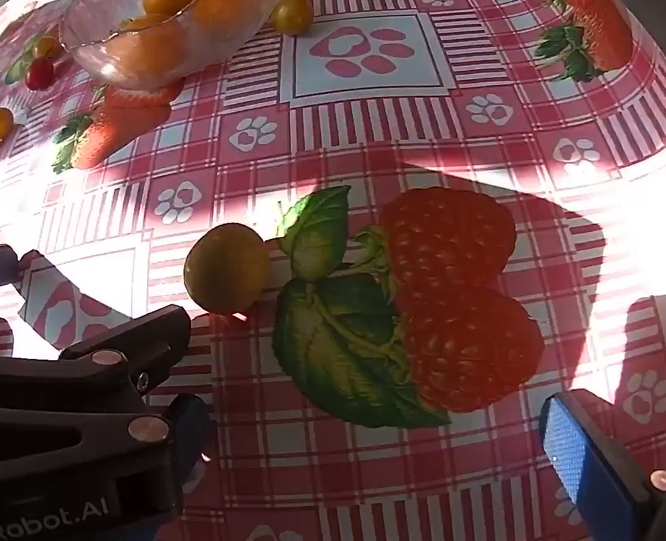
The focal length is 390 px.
Quick one: depth of the point at (x=512, y=472), in cm? Tell me briefly. Roughly 9.7 cm from the viewpoint.
If I'm looking through this camera, how far away is the point at (x=391, y=109), in cm? Answer in a sentence. It's 14.8 cm away.
distance from camera to the point at (x=116, y=176), in cm? Answer in a sentence. Its depth is about 15.1 cm.
Which has the larger depth value, the point at (x=209, y=107) or the point at (x=244, y=335)? Answer in a sentence. The point at (x=209, y=107) is further away.
What distance is there between the point at (x=305, y=41) and the point at (x=512, y=472), in cm? Answer in a sentence. I'd say 20.0 cm.
Along the viewing direction, how far away is the point at (x=305, y=41), in cm? Tell me briefly. Maybe 17.1 cm.
How far from the camera would you say the point at (x=291, y=104) is, in cm? Tell me briefly. Around 15.4 cm.
In three-dimensional space, how far apart are the point at (x=291, y=104) and the point at (x=116, y=176), in cm? Tell me briefly. Estimated: 8.3 cm.
